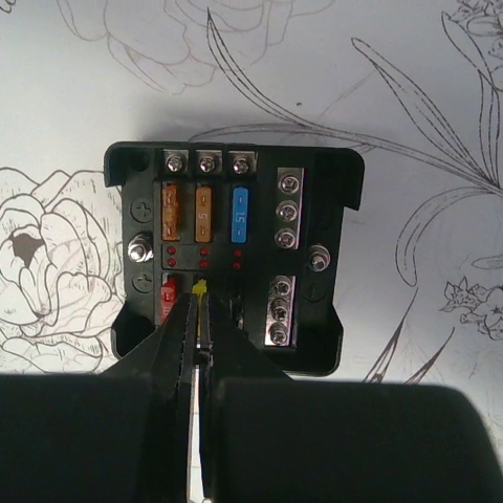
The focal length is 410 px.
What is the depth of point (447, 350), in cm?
18.5
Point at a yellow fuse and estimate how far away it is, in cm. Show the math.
Pixel: (203, 193)
Edge pixels: (203, 187), (203, 242)
Size in the image = 242 - 187 = 55 px
Real size ~ 2.0 cm
Distance from the camera = focal length * real size / size in the image = 410 * 2.0 / 55 = 14.9 cm
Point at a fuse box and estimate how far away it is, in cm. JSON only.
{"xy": [240, 220], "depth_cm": 14.6}
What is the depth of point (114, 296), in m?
0.192
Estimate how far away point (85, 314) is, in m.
0.196
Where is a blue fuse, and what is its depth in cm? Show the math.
Pixel: (240, 193)
Edge pixels: (239, 187), (239, 242)
Size in the image = 242 - 187 = 55 px
Real size ~ 2.0 cm
Distance from the camera = focal length * real size / size in the image = 410 * 2.0 / 55 = 14.9 cm
